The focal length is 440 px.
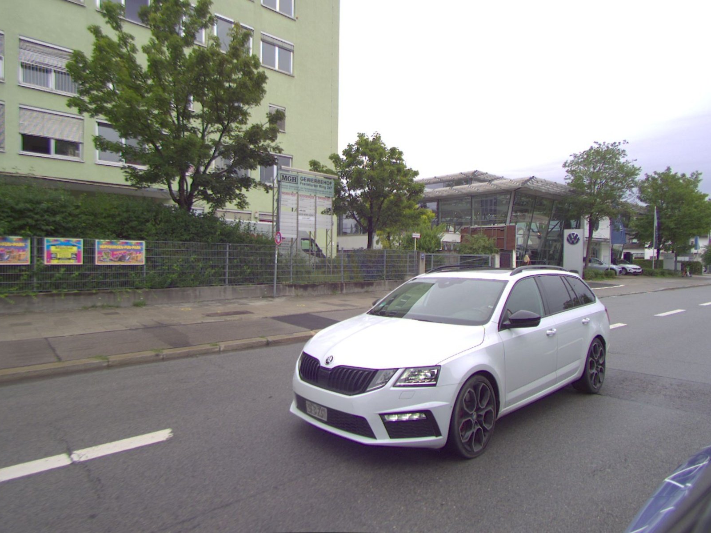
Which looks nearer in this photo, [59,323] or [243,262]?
[59,323]

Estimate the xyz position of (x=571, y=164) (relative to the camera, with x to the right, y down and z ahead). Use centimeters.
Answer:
(1769, -812, 3762)

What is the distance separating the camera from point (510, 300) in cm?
419

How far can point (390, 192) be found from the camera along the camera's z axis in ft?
56.2

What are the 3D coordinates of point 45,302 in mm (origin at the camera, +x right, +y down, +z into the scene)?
(-7254, 818, 9831)

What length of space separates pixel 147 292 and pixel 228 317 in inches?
119

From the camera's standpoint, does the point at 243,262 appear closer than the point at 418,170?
Yes

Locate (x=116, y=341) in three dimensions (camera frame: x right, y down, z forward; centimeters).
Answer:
(-413, 125, 734)

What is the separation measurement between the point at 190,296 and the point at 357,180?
8.04 m

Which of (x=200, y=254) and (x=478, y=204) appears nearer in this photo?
(x=200, y=254)

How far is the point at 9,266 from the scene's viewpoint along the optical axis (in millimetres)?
9463

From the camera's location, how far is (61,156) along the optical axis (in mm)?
18083

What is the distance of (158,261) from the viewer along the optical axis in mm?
12089

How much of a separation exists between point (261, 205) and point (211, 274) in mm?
12219

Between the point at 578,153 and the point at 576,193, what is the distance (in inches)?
118

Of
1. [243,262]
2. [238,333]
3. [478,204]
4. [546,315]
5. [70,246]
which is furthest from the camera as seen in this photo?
[478,204]

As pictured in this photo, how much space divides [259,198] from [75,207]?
14.2m

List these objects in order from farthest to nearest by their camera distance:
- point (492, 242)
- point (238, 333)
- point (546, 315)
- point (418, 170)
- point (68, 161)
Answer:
point (492, 242), point (68, 161), point (418, 170), point (238, 333), point (546, 315)

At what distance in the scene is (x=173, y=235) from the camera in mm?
12336

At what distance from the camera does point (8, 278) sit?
9710mm

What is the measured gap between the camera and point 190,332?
8.28 meters

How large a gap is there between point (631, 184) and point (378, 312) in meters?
38.4

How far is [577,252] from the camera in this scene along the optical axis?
35208 millimetres
